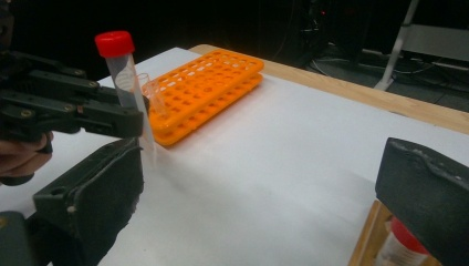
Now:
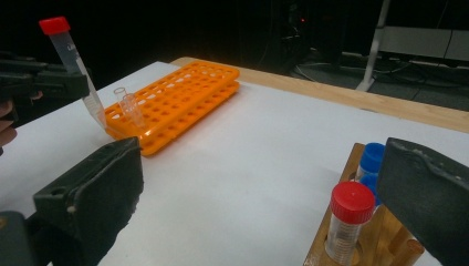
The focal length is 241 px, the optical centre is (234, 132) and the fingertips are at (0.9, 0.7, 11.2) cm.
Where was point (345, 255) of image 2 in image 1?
out of view
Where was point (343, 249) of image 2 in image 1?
out of view
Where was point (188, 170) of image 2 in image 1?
[208, 164]
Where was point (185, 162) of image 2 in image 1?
[204, 156]
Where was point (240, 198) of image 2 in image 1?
[262, 199]
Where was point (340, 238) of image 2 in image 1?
[394, 263]
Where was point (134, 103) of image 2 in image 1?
[155, 90]
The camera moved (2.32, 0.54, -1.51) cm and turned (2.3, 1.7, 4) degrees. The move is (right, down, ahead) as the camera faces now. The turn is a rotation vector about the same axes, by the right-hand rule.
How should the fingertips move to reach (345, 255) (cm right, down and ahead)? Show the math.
Same point in image 1: out of view, so can't triangulate
Depth ≈ 14.0 cm
Right of the camera = (x - centre x) * depth / focal length = (345 - 234) * 14.0 / 241 = 6.4 cm
Down from the camera = (y - centre y) * depth / focal length = (255 - 132) * 14.0 / 241 = 7.1 cm
Offset = (right, down, depth) - fingertips = (6.4, 7.1, 14.0) - (0.9, 0.7, 11.2) = (5.5, 6.4, 2.8) cm
Between the fingers? no
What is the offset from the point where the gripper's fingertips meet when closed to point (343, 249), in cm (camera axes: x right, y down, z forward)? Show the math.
Same point in image 1: out of view, so can't triangulate
Depth ≈ 14.0 cm
Right of the camera = (x - centre x) * depth / focal length = (343 - 234) * 14.0 / 241 = 6.3 cm
Down from the camera = (y - centre y) * depth / focal length = (249 - 132) * 14.0 / 241 = 6.8 cm
Offset = (right, down, depth) - fingertips = (6.3, 6.8, 14.0) - (0.9, 0.7, 11.2) = (5.4, 6.1, 2.8) cm
Between the fingers? no
